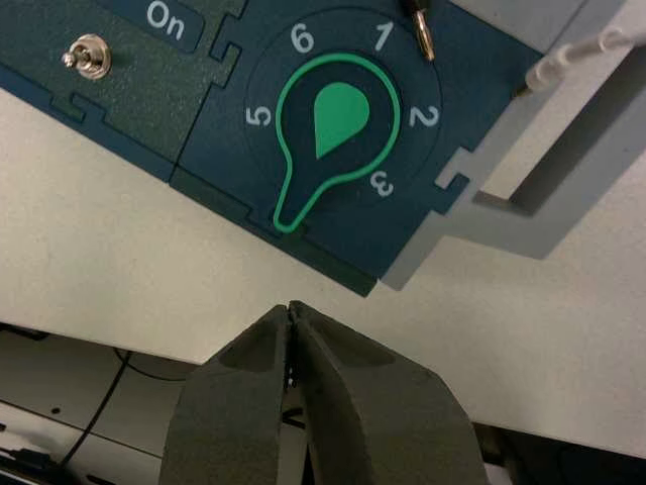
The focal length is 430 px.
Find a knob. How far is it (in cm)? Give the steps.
Pixel: (330, 121)
Endpoints: (277, 141), (395, 144)
Apparent size = sqrt((395 - 277)^2 + (144 - 141)^2) = 118 px
Physical size ≈ 4.0 cm
Distance from the camera = focal length * physical size / apparent size = 430 * 4.0 / 118 = 14.6 cm
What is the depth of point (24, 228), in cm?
32.1
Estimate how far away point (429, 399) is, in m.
0.075
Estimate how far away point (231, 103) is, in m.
0.170
